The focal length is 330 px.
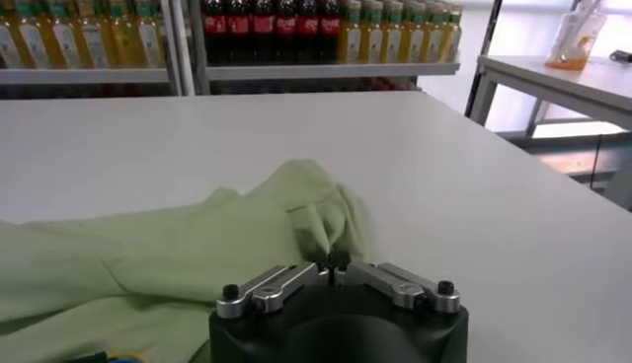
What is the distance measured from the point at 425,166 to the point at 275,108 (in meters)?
0.25

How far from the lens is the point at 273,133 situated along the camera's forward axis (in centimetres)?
42.8

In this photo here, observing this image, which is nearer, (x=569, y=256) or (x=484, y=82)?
(x=569, y=256)

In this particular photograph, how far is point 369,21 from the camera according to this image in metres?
1.06

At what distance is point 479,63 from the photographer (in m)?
1.06

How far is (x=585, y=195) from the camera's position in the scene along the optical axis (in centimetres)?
33.0

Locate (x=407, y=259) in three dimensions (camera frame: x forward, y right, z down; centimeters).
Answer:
(24.6, 6.6, 5.6)

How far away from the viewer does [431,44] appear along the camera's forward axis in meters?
1.13

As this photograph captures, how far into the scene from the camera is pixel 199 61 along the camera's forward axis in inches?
37.76

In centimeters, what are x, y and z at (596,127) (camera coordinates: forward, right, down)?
(234.4, 200.1, -41.7)

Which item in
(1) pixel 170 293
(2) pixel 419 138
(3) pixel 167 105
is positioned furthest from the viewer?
(3) pixel 167 105

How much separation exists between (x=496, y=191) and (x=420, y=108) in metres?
0.24

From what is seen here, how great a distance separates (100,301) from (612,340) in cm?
30.6

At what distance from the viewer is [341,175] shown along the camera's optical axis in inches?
13.67

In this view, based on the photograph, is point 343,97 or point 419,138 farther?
point 343,97

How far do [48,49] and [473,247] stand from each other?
116.7 cm

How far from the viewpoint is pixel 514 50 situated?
1881 mm

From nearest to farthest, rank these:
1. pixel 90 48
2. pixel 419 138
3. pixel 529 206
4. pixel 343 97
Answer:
pixel 529 206 < pixel 419 138 < pixel 343 97 < pixel 90 48

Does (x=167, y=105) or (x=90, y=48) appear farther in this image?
(x=90, y=48)

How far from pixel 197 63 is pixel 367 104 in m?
0.64

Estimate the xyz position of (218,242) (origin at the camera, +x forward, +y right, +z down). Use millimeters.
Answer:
(237, -73, 41)

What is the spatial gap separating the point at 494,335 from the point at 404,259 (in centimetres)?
7.4

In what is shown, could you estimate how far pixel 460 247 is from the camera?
26.0cm
